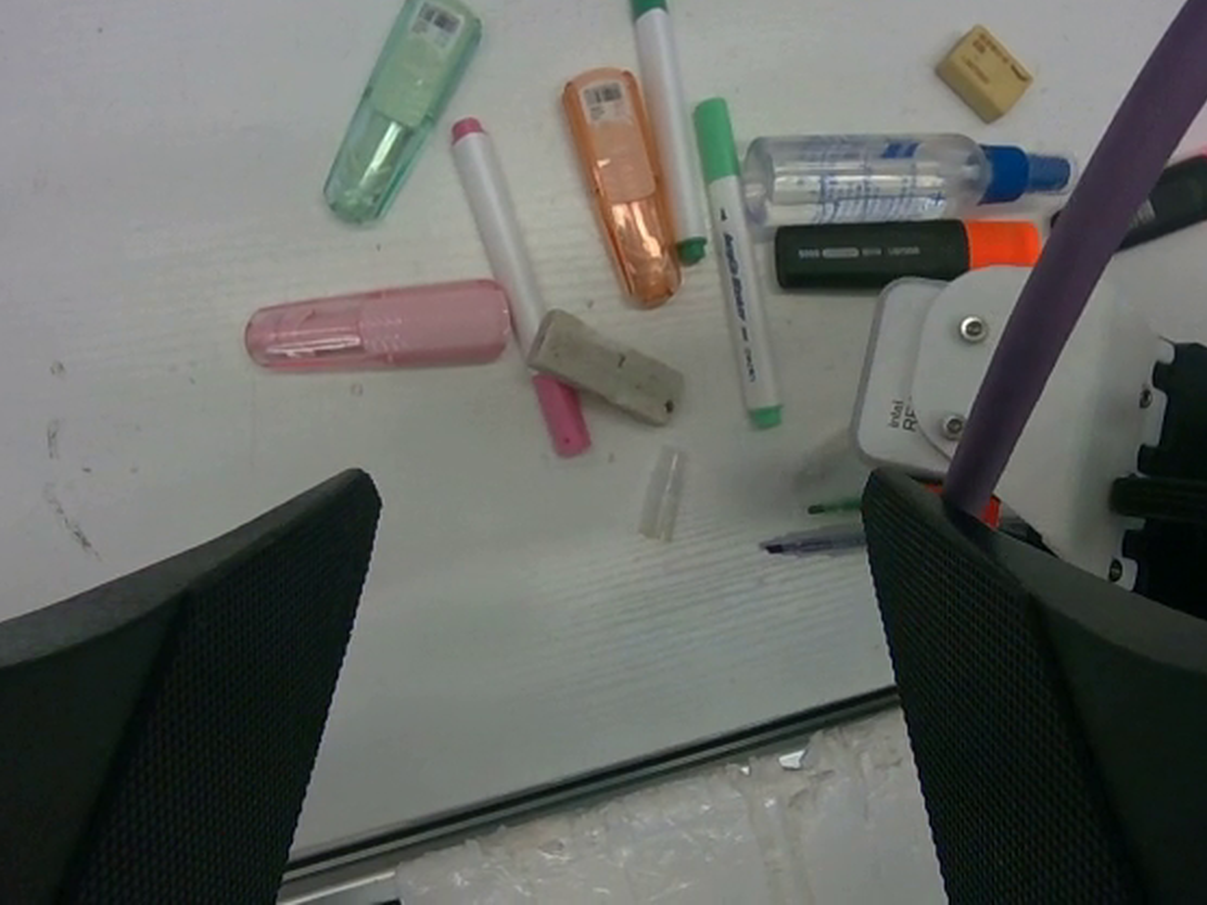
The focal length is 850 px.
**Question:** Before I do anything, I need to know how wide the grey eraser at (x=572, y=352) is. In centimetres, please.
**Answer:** Probably around 1.9 cm.

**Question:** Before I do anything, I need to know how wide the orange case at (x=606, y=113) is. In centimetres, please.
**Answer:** Probably around 2.3 cm.

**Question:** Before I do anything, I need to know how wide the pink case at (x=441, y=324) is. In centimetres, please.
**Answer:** Probably around 2.5 cm.

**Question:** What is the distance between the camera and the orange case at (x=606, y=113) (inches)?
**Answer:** That's 11.7 in.

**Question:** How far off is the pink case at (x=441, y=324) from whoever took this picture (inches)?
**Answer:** Approximately 11.1 in.

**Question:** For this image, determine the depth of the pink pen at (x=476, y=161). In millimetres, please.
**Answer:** Roughly 291 mm from the viewpoint.

